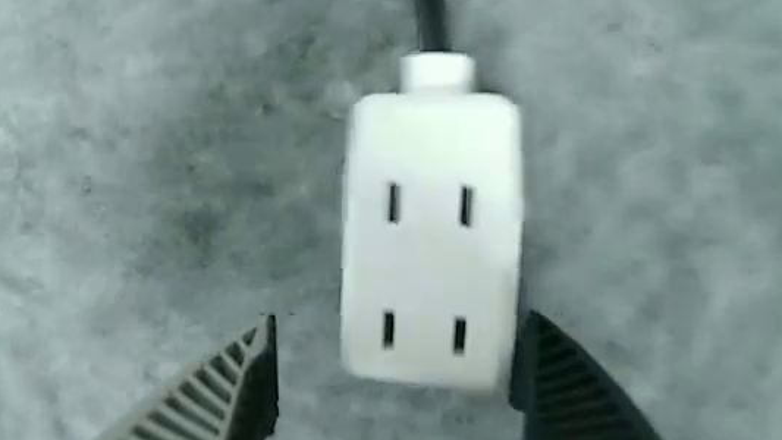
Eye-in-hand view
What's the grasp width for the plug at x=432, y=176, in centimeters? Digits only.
3.3
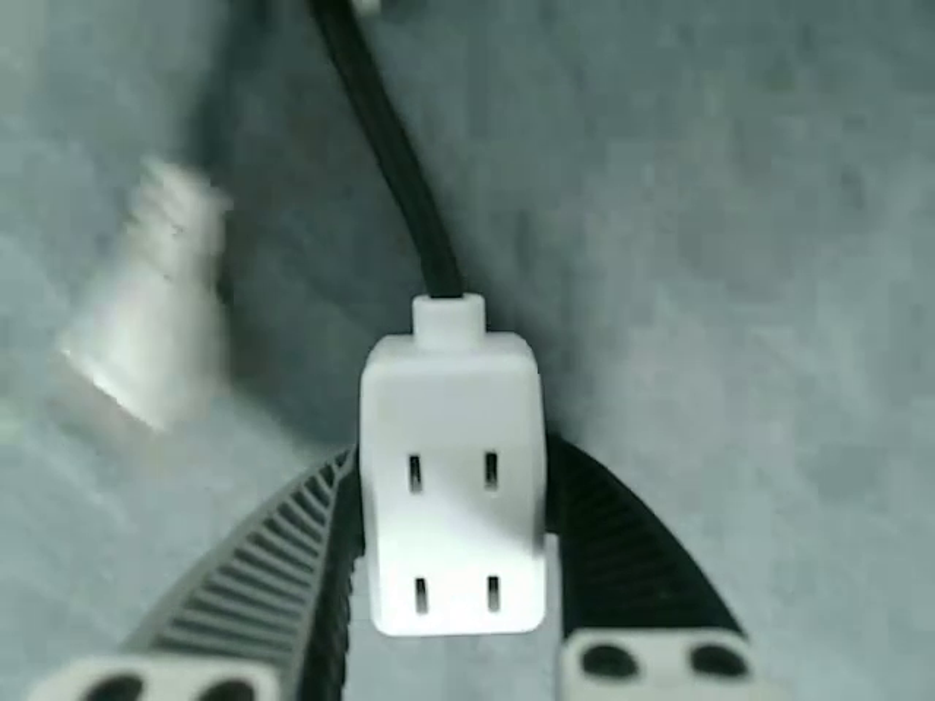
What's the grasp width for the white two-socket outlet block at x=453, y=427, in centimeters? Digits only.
3.1
